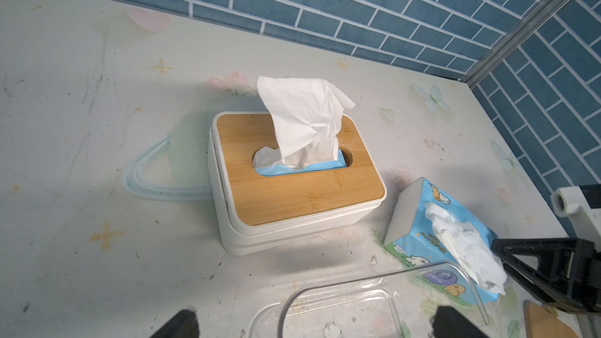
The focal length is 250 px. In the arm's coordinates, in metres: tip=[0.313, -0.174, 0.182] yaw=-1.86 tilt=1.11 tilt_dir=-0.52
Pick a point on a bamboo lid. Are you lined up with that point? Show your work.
Bamboo lid: pixel (299, 183)
Going straight down, the gripper lands at: (238, 335)
Error right in the image ~ 0.027 m
Error up in the image ~ 0.116 m
Image right, in the arm's axes = (cos(yaw), sin(yaw)) = (cos(-1.86), sin(-1.86)) = (-0.285, -0.958)
Image up, in the arm's axes = (-sin(yaw), cos(yaw)) = (0.958, -0.285)
Move = error right * image right + error up * image up = 0.027 * (-0.285, -0.958) + 0.116 * (0.958, -0.285) = (0.103, -0.059) m
Goal = tip + move = (0.313, -0.174) + (0.103, -0.059) = (0.416, -0.233) m
Distance to move = sqrt(0.103**2 + (-0.059)**2) = 0.119 m
Lined up (within 0.02 m)? 0.119 >= 0.02, so no
